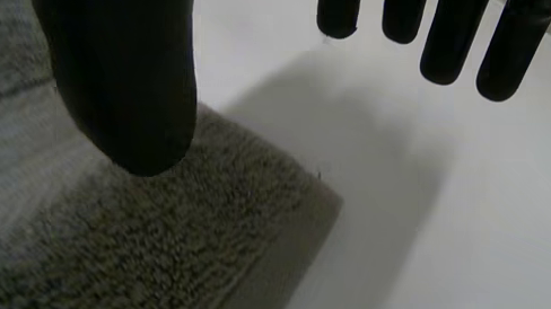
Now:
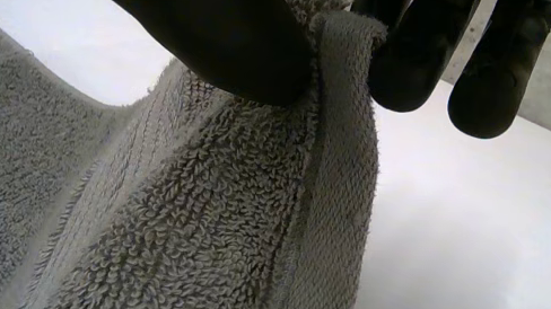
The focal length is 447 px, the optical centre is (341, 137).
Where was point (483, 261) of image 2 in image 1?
[393, 88]
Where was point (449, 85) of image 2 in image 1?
out of view
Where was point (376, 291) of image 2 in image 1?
[262, 99]
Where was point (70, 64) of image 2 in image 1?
out of view
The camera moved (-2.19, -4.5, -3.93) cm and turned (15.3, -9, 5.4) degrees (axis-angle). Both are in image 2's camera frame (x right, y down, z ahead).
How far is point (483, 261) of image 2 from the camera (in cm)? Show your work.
Same point in image 1: (393, 88)
Lens distortion: small
With the camera's turn undone = (393, 88) rotated by (-15.3, 9, -5.4) degrees = (468, 200)
Disparity in y = 200 − 261 = -61 px
Pixels from centre = 200 − 137 = 63 px
Depth = (focal length × move down − pixels from centre × move ahead) / disparity = (447 × (-4.5) − 63 × (-3.93)) / (-61) = (-2011.5 − (-247.59)) / (-61) = -1763.91 / (-61) = 28.9 cm
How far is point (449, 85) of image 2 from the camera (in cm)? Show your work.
Same point in image 1: out of view, so can't triangulate
Depth ≈ 59.3 cm
